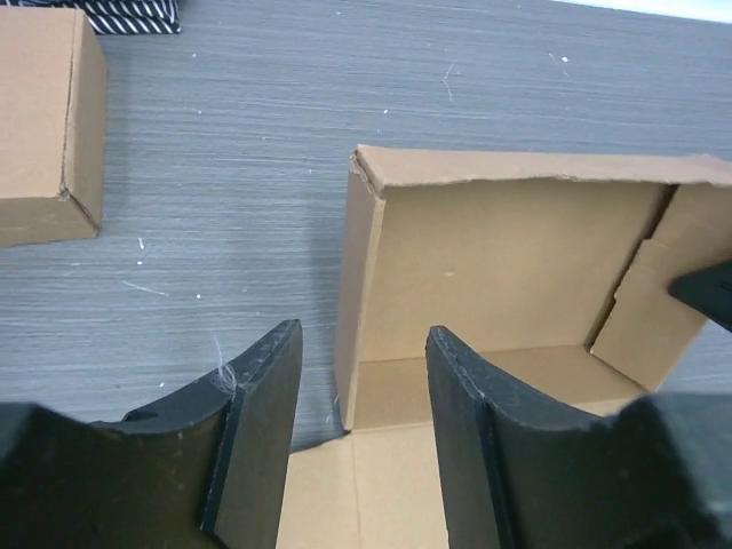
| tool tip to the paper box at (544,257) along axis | 13.6 centimeters |
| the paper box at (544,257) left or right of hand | right |
